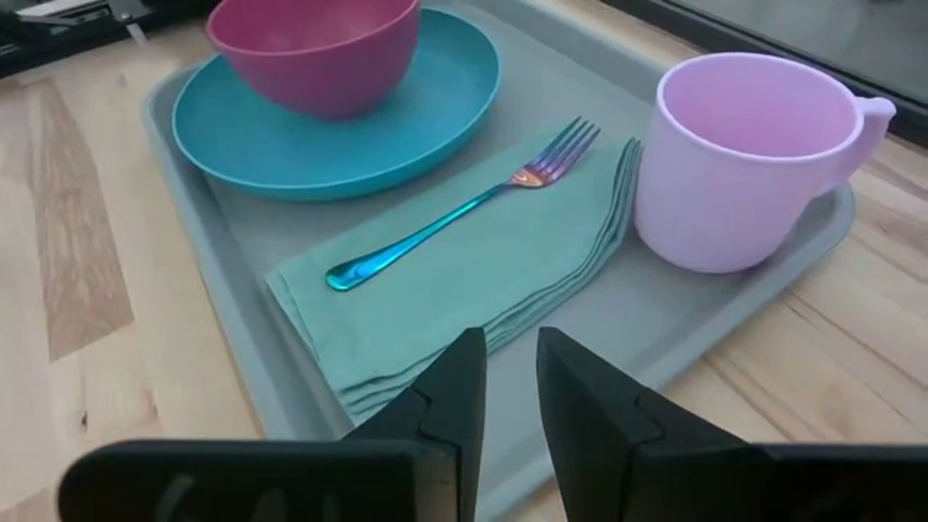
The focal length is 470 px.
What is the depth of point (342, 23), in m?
0.383
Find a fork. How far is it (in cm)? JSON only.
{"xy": [543, 171], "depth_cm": 32.6}
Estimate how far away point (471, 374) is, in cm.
8.1
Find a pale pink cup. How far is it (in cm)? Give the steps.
Position in the image: (764, 132)
Opposite edges: (733, 271), (786, 60)
Apparent span = sqrt((786 - 733)^2 + (271 - 60)^2) = 218 px
Real span: about 10.9 cm
Distance from the camera = focal length * real span / apparent span = 470 * 10.9 / 218 = 23.5 cm
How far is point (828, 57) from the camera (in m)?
0.386
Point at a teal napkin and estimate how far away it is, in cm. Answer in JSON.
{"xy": [490, 274], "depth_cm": 28.0}
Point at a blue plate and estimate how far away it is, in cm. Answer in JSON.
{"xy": [287, 157], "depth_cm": 35.5}
